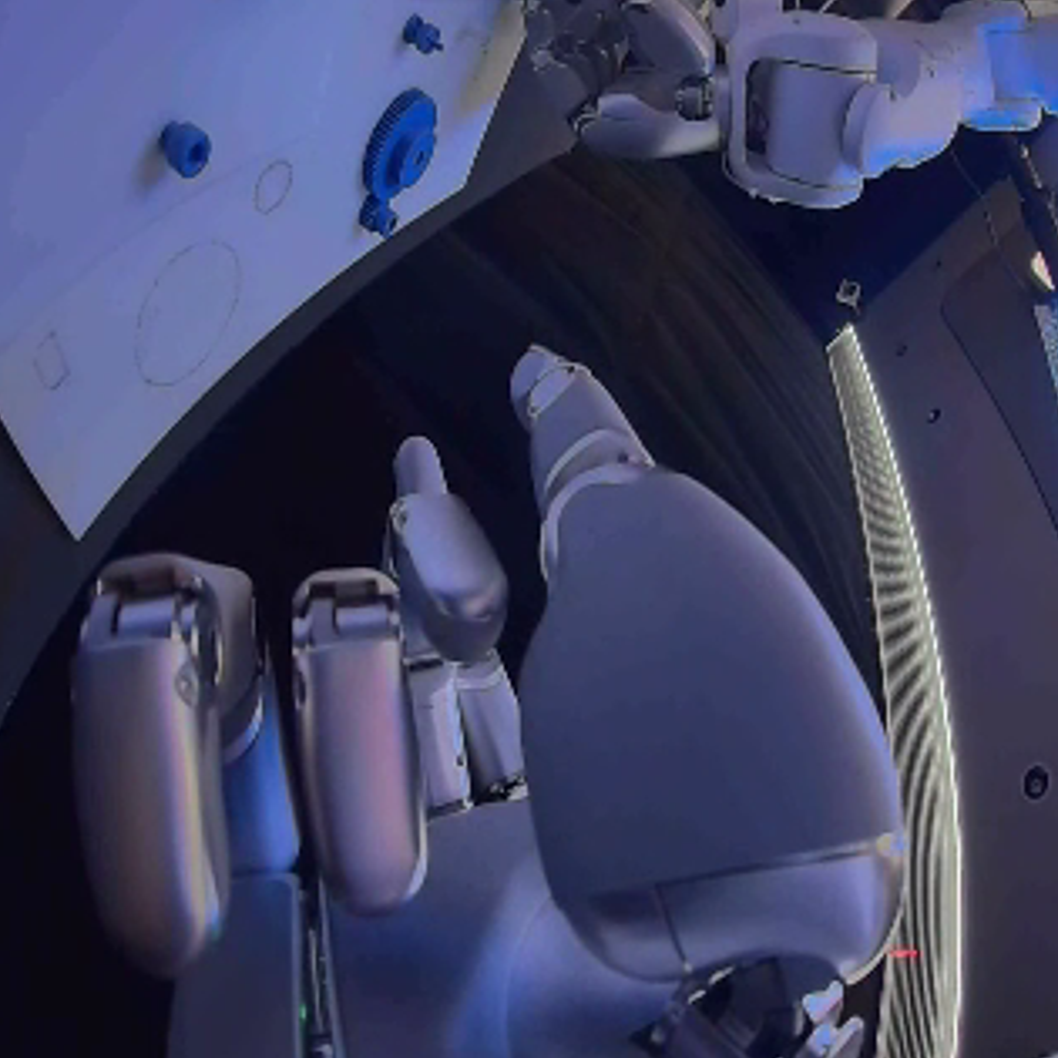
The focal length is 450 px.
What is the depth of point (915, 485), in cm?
182.7
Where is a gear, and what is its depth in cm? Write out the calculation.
Location: (398, 146)
Endpoints: (363, 222), (426, 96)
Apparent size = √((426 − 363)² + (222 − 96)²) = 141 px
Actual size ≈ 7.5 cm
Depth = focal length × actual size ÷ apparent size = 450 × 7.5 ÷ 141 = 23.9 cm
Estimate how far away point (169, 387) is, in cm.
17.6
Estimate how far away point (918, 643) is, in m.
1.428
